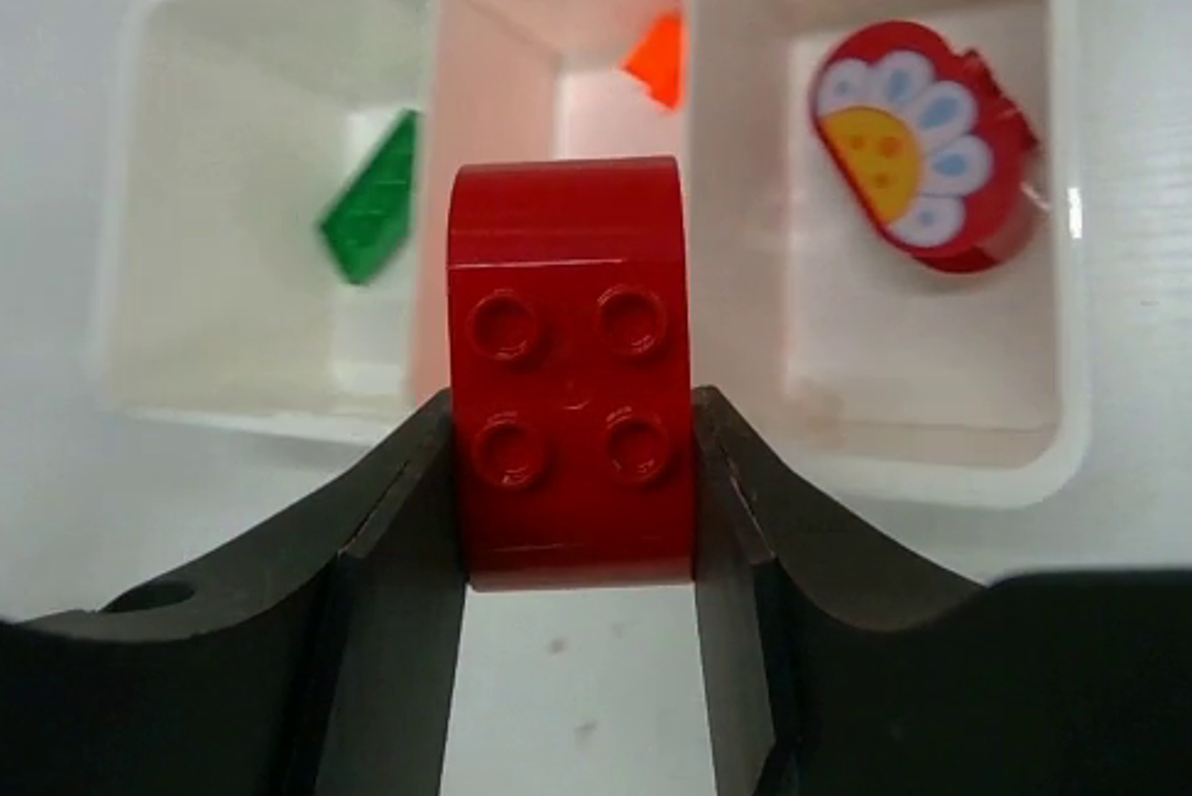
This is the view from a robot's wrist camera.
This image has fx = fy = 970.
Prompt: If a flashlight at the red lego seen at (576, 491) were aimed straight at the green brick seen at (363, 229), which way across the photo would its beam point, left or right?
Response: Left

Prompt: Which edge of the image, right or left, should be trimmed inward to remove the red lego seen at (576, 491) while keeping the green brick seen at (363, 229)?
Response: Right

Prompt: If the camera's near clipping plane were pushed steadily outward, which of the red lego seen at (576, 491) or the green brick seen at (363, 229) would get clipped first?
Response: The red lego

Prompt: Were both items moved onto the same ray from the camera without changing their distances, which would be the occluder, the red lego seen at (576, 491) or the green brick seen at (363, 229)?
Response: The red lego

